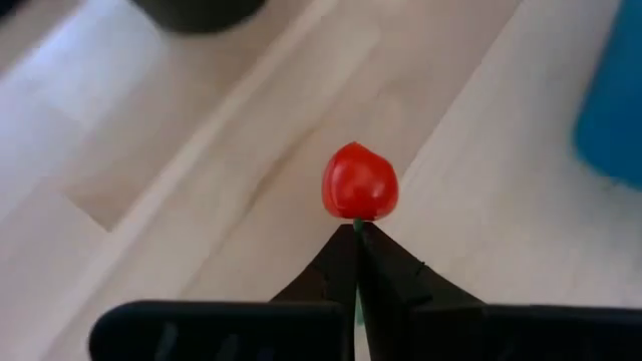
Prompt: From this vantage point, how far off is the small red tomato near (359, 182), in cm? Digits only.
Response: 9.8

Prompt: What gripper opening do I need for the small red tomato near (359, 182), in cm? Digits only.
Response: 2.5

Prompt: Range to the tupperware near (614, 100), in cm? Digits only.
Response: 14.1

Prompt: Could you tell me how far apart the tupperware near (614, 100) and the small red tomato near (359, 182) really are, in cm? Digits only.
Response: 13.0

